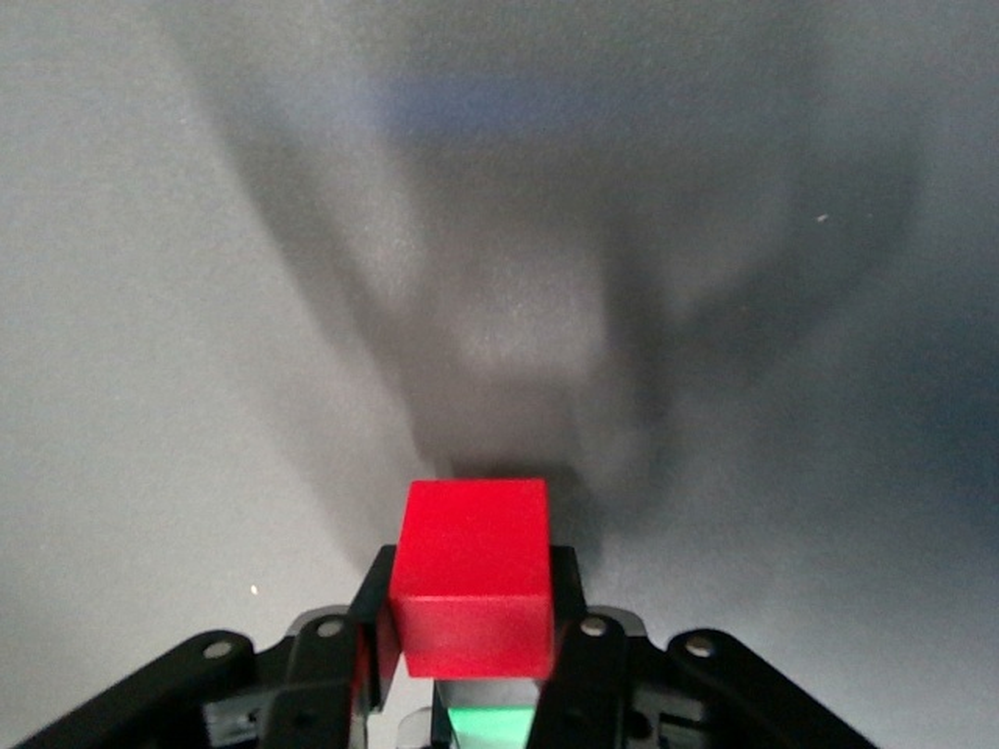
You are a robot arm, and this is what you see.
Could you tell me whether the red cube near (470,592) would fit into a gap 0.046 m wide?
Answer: Yes
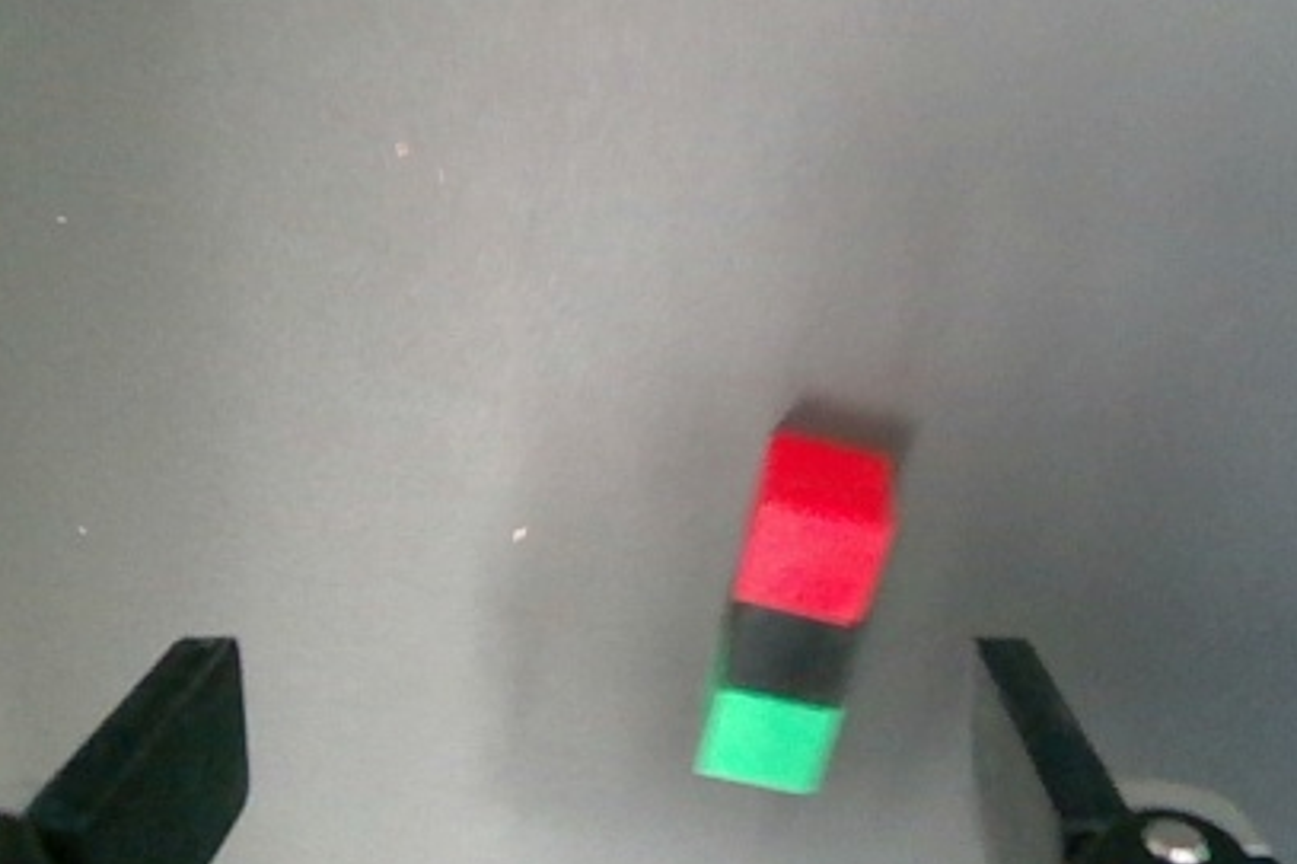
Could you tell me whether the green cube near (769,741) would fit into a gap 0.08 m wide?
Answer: Yes
